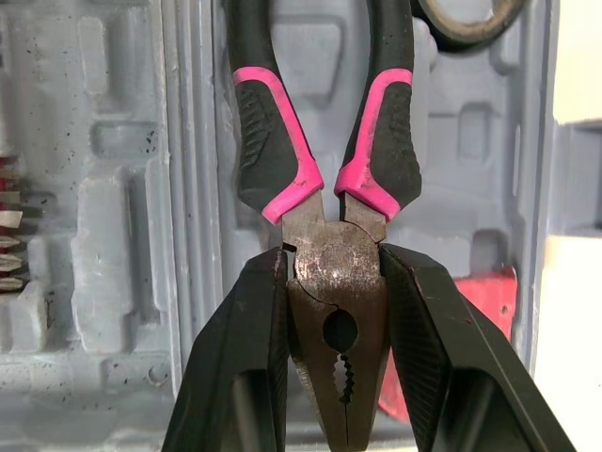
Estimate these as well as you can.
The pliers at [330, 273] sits 3.5 inches from the camera.
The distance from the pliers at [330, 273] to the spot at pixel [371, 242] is 0.5 inches.
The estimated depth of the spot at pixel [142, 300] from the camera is 5.3 inches.
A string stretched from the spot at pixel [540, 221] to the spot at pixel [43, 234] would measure 7.2 inches.
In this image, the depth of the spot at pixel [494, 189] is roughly 5.5 inches.
